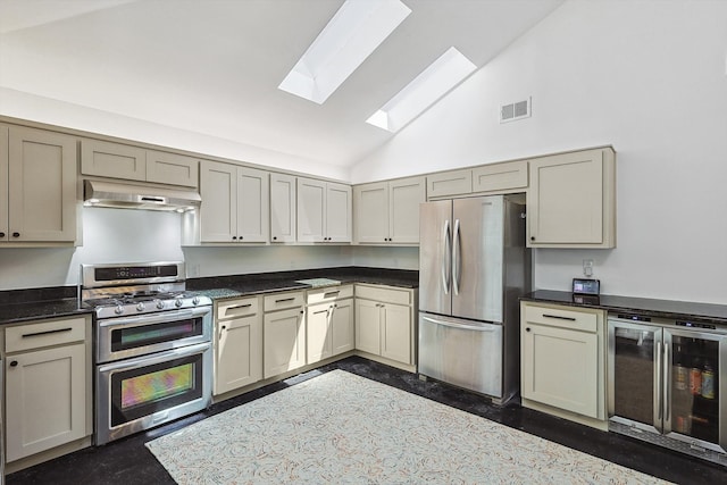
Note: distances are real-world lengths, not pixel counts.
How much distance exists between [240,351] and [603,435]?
3091 millimetres

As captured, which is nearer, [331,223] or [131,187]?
[131,187]

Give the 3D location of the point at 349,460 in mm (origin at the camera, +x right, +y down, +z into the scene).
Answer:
(-96, 1480, 2406)

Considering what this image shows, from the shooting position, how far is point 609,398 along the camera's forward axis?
2732mm

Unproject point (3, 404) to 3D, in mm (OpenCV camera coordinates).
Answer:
(-2200, 994, 2170)

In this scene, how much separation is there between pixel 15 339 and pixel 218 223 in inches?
65.9

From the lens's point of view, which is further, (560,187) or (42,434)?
(560,187)

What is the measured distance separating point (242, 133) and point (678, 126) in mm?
4131

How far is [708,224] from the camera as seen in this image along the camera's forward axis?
2811 millimetres

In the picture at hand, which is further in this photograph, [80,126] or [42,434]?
[80,126]

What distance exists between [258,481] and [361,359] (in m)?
2.30

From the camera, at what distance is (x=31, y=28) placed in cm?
235

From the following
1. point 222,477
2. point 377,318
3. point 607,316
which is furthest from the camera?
point 377,318

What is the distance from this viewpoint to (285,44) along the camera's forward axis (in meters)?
3.01

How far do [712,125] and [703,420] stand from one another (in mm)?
2208

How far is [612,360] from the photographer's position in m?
2.71

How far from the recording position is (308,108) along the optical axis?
153 inches

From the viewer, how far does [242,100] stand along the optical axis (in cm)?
352

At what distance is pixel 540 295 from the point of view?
325cm

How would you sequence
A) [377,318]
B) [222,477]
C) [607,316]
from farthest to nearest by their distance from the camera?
[377,318], [607,316], [222,477]

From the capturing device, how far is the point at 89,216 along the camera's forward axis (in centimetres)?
302

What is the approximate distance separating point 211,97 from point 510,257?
10.4 feet

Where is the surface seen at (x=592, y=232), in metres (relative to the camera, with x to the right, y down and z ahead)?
(1.94, -0.09, 3.00)
